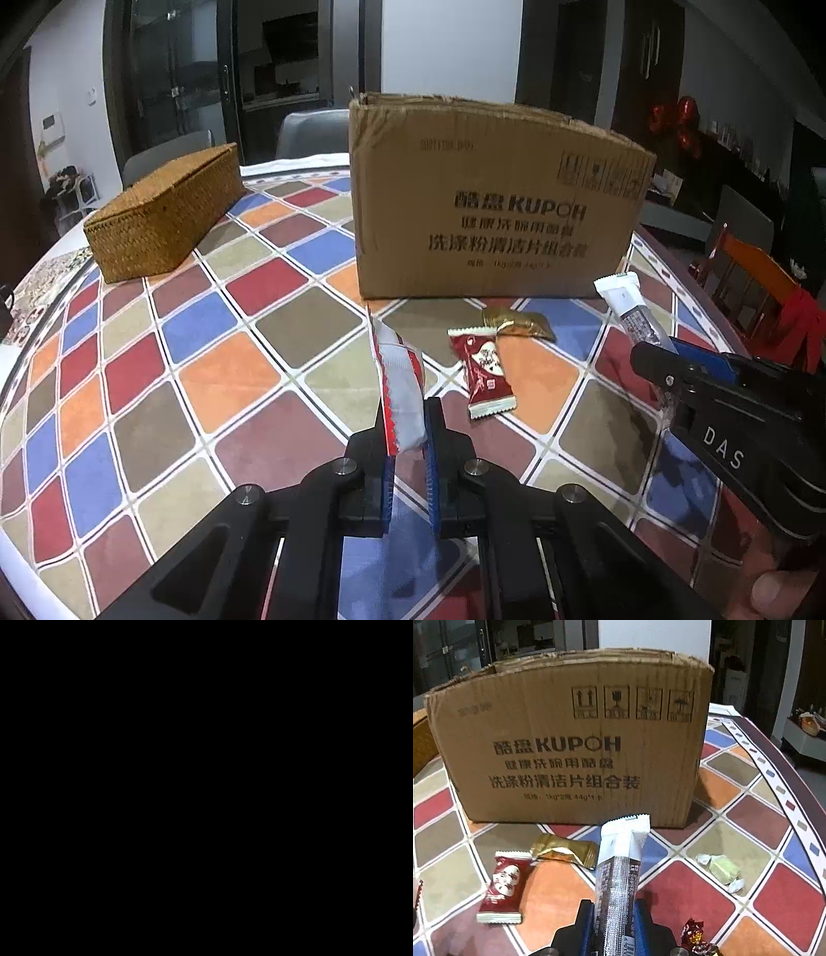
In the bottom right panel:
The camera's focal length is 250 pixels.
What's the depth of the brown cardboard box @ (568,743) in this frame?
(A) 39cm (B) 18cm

(B)

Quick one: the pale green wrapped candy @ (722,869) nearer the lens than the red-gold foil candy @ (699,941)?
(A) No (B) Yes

(A)

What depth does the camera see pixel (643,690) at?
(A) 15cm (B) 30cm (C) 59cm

(A)

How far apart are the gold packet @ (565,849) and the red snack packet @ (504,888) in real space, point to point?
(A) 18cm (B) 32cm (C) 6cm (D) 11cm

(C)

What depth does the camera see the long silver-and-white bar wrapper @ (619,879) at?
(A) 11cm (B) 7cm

(A)

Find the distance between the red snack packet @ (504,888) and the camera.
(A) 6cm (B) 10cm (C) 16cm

(C)

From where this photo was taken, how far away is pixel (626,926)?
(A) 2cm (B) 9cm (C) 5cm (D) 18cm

(B)

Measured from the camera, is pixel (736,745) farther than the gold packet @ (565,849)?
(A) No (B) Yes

(B)

